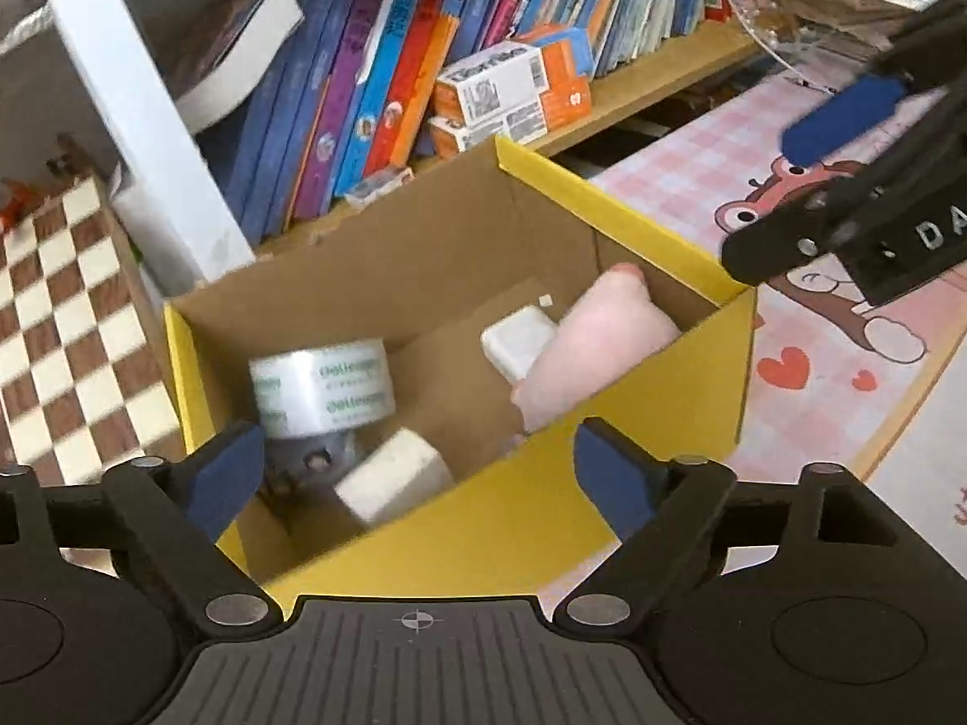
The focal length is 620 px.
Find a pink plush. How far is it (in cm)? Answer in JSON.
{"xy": [613, 327], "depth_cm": 25.8}
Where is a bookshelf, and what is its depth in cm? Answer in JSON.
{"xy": [714, 48], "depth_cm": 59.5}
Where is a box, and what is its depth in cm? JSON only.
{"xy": [493, 230], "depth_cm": 42.0}
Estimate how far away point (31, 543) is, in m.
0.065
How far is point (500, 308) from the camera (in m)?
0.436
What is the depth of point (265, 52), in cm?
41.4
